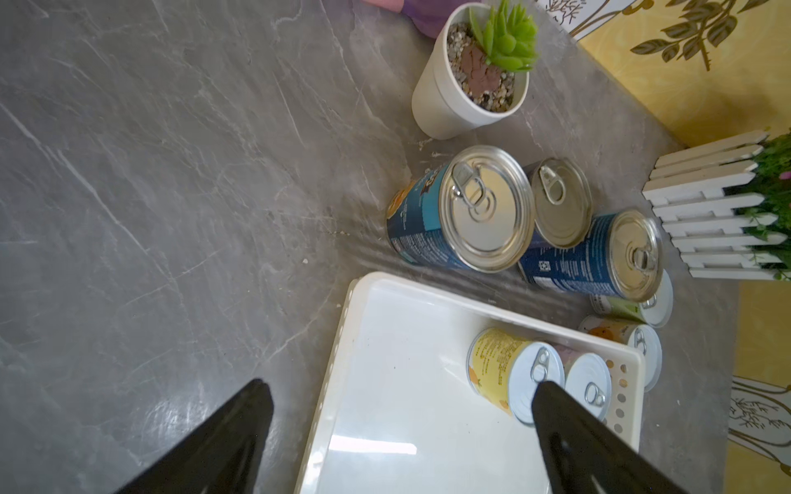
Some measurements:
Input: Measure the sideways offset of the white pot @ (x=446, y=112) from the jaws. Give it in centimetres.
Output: Approximately 4.5cm to the right.
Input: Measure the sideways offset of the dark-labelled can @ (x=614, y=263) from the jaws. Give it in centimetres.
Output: Approximately 19.9cm to the right.
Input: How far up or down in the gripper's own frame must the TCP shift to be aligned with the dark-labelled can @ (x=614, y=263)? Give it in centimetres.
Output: Go 4.4cm down.
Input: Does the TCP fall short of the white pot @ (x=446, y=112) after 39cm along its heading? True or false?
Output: false
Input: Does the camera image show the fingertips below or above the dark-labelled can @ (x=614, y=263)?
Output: The fingertips appear below the dark-labelled can @ (x=614, y=263) in the camera image.
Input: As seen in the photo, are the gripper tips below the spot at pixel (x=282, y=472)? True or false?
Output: False.
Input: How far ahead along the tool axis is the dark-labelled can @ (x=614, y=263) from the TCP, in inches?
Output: 6.1in or so.
